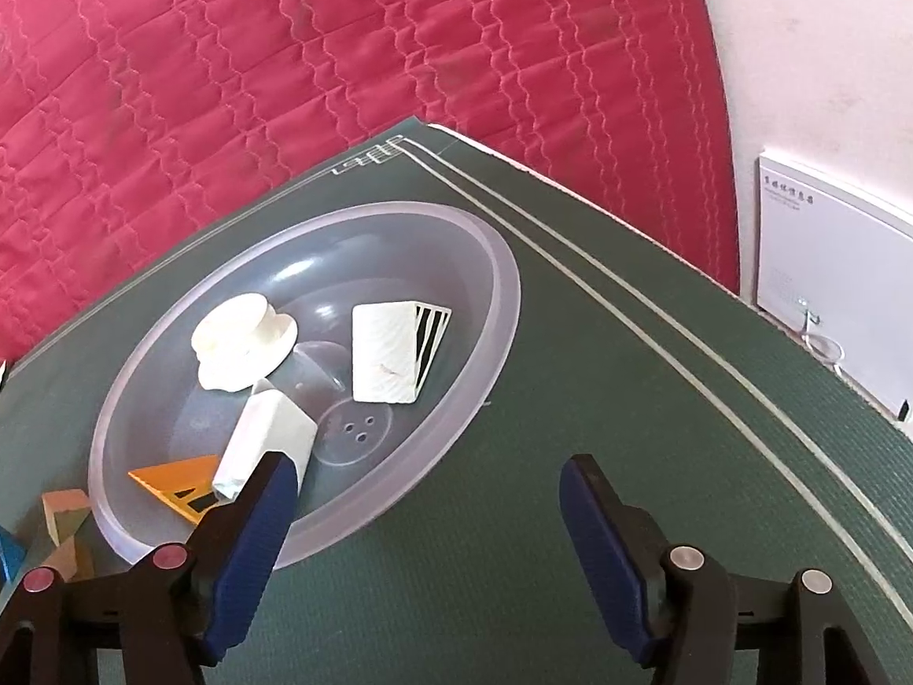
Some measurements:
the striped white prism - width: 3.7 cm
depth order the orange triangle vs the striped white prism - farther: the striped white prism
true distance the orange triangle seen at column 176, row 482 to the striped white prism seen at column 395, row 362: 10.2 cm
